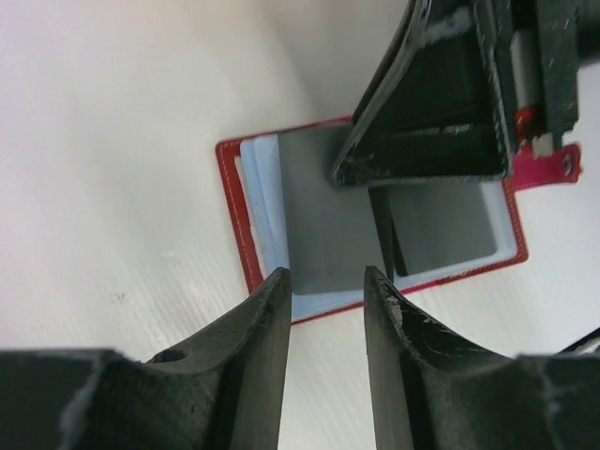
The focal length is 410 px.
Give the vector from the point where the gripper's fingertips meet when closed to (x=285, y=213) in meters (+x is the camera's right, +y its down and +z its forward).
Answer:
(-0.017, -0.025, 0.063)

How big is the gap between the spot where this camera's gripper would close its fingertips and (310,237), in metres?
0.06

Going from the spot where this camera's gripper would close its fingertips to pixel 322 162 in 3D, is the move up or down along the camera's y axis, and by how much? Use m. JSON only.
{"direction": "up", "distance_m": 0.052}

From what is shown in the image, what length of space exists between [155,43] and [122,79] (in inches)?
1.02

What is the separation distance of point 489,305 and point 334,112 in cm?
14.2

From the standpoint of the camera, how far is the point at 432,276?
0.718ft

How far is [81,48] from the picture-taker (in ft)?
0.72

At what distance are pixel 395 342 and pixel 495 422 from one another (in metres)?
0.04

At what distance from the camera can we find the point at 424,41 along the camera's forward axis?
137 mm

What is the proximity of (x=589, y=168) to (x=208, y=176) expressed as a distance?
226mm

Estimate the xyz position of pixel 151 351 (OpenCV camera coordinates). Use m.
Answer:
(-0.076, 0.065, 0.214)

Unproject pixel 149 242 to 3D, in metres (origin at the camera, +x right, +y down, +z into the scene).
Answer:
(-0.078, 0.009, 0.217)

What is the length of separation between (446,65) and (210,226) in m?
0.14

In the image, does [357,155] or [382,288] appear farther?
[357,155]

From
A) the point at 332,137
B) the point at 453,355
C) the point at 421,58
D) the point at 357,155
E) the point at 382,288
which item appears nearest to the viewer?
the point at 453,355

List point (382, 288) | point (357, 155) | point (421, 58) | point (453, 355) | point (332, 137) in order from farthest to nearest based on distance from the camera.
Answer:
point (332, 137) → point (357, 155) → point (421, 58) → point (382, 288) → point (453, 355)

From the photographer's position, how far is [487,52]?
12.8cm

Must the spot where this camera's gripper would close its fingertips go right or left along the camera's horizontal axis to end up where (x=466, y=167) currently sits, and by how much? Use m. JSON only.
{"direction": "right", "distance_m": 0.058}

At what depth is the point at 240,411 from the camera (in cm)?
6.5

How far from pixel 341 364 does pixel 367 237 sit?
0.230ft

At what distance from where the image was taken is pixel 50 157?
216 millimetres

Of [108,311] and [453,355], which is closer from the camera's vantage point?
[453,355]

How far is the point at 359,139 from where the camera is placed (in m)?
0.18

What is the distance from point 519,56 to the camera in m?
0.13

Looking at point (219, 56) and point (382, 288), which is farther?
point (219, 56)

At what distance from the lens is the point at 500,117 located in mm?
141

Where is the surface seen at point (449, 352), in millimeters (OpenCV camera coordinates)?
(27, 23, 71)
